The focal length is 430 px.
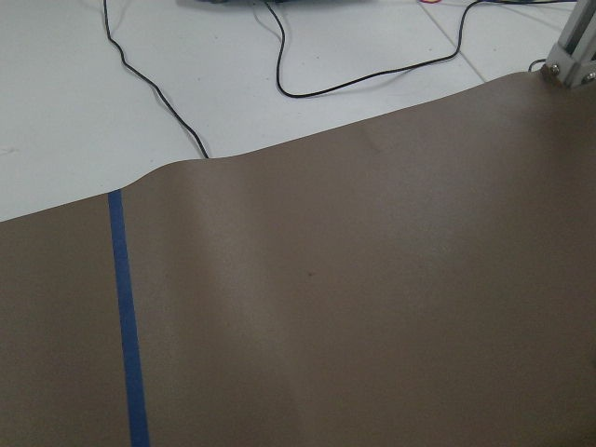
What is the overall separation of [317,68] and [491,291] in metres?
0.379

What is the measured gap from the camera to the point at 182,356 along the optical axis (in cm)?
26.0

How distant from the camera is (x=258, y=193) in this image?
32.1 cm

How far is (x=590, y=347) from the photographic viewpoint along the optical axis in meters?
0.247

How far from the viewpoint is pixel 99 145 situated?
501 millimetres

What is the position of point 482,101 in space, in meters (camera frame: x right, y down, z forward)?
(0.151, -0.102, 0.354)

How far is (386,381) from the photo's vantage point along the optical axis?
24.5cm

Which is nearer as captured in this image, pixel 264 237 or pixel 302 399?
pixel 302 399

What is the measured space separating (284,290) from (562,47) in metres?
0.290

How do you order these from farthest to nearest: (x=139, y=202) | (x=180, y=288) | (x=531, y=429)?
(x=139, y=202) > (x=180, y=288) > (x=531, y=429)

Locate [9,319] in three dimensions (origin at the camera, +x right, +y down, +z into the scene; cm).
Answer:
(-18.8, 6.1, 28.0)

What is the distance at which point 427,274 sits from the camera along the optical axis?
27.8 cm

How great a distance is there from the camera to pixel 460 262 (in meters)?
0.281

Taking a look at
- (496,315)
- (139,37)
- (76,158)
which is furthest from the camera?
(139,37)

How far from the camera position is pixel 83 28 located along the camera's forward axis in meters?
0.625

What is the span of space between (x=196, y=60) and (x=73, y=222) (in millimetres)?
334

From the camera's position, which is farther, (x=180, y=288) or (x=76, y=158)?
(x=76, y=158)

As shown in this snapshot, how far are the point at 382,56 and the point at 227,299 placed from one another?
0.409 m

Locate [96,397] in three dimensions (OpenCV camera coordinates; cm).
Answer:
(-11.7, 9.9, 25.1)

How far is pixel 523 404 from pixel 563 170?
0.567 feet

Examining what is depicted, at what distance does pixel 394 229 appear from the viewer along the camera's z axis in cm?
29.7

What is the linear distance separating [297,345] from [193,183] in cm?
14.7

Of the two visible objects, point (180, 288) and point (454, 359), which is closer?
point (454, 359)
